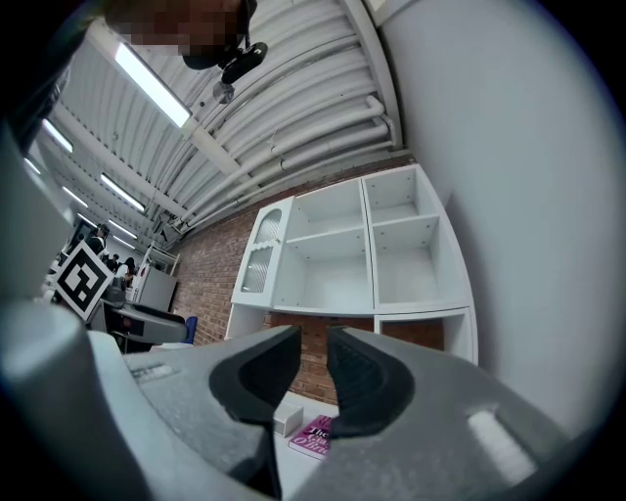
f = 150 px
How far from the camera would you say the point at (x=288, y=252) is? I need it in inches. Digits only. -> 29.5
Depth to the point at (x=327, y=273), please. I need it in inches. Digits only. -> 32.3
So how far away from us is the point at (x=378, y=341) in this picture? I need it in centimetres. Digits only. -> 7.5
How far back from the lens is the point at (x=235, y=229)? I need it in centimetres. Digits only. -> 175.5
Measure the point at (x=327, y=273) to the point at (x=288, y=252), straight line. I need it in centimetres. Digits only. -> 24.9
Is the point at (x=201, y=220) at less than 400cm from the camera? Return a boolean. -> true
